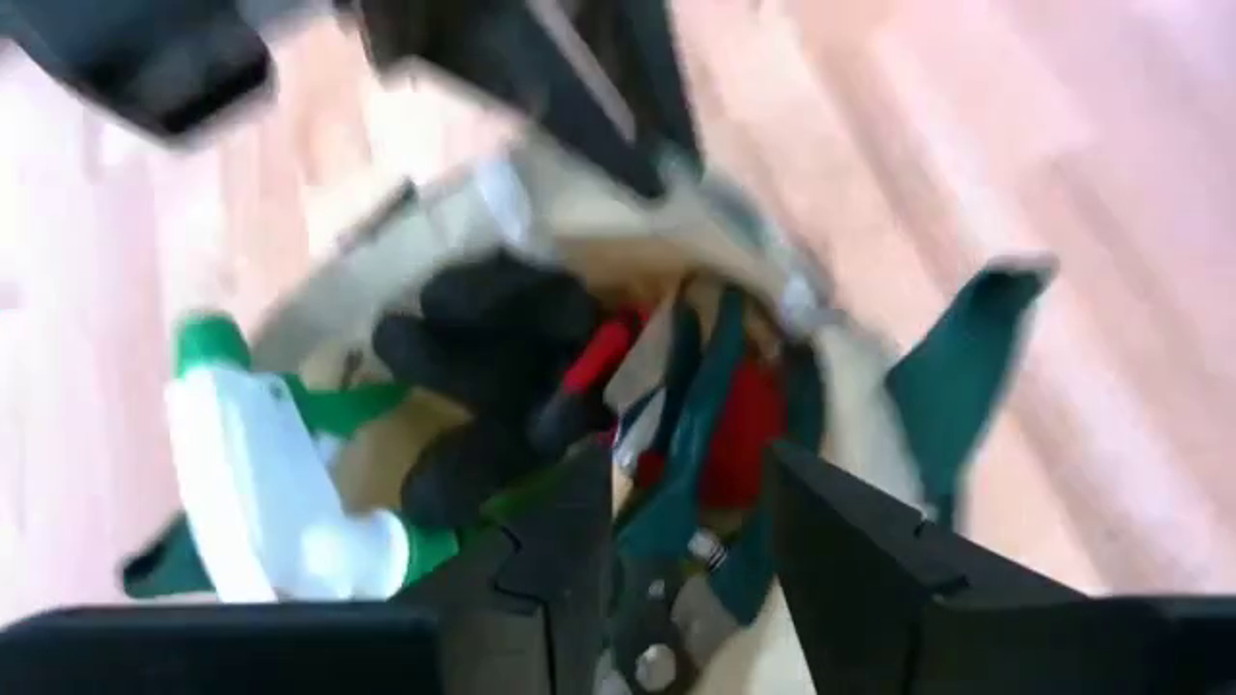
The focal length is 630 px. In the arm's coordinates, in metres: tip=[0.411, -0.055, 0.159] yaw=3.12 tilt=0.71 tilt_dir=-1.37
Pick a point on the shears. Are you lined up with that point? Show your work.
Shears: pixel (665, 578)
Where the gripper would land if lowered vertically: (710, 508)
Offset right in the picture ≈ -0.014 m
Offset up in the picture ≈ -0.020 m
Picture right, in the arm's axes = (cos(yaw), sin(yaw)) = (cos(3.12), sin(3.12)) = (-1.000, 0.022)
Picture up, in the arm's axes = (-sin(yaw), cos(yaw)) = (-0.022, -1.000)
Move = offset right × picture right + offset up × picture up = -0.014 × (-1.000, 0.022) + (-0.020) × (-0.022, -1.000) = (0.014, 0.020) m
Target = tip + move = (0.411, -0.055) + (0.014, 0.020) = (0.425, -0.035) m
Distance to move = √(0.014² + 0.020²) = 0.024 m
Lined up (within 0.02 m)? 0.024 ≥ 0.02, so no
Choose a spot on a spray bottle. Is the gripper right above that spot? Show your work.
Spray bottle: pixel (261, 481)
Where the gripper would land if lowered vertically: (710, 508)
Offset right in the picture ≈ -0.087 m
Offset up in the picture ≈ -0.001 m
Picture right, in the arm's axes = (cos(yaw), sin(yaw)) = (cos(3.12), sin(3.12)) = (-1.000, 0.022)
Picture up, in the arm's axes = (-sin(yaw), cos(yaw)) = (-0.022, -1.000)
Move = offset right × picture right + offset up × picture up = -0.087 × (-1.000, 0.022) + (-0.001) × (-0.022, -1.000) = (0.087, -0.001) m
Target = tip + move = (0.411, -0.055) + (0.087, -0.001) = (0.498, -0.056) m
Distance to move = √(0.087² + (-0.001)²) = 0.087 m
Lined up (within 0.02 m)? 0.087 ≥ 0.02, so no
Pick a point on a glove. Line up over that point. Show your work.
Glove: pixel (483, 377)
Where the gripper would land if lowered vertically: (710, 508)
Offset right in the picture ≈ -0.058 m
Offset up in the picture ≈ 0.032 m
Picture right, in the arm's axes = (cos(yaw), sin(yaw)) = (cos(3.12), sin(3.12)) = (-1.000, 0.022)
Picture up, in the arm's axes = (-sin(yaw), cos(yaw)) = (-0.022, -1.000)
Move = offset right × picture right + offset up × picture up = -0.058 × (-1.000, 0.022) + 0.032 × (-0.022, -1.000) = (0.057, -0.033) m
Target = tip + move = (0.411, -0.055) + (0.057, -0.033) = (0.468, -0.088) m
Distance to move = √(0.057² + (-0.033)²) = 0.066 m
Already lined up (within 0.02 m)? 0.066 ≥ 0.02, so no
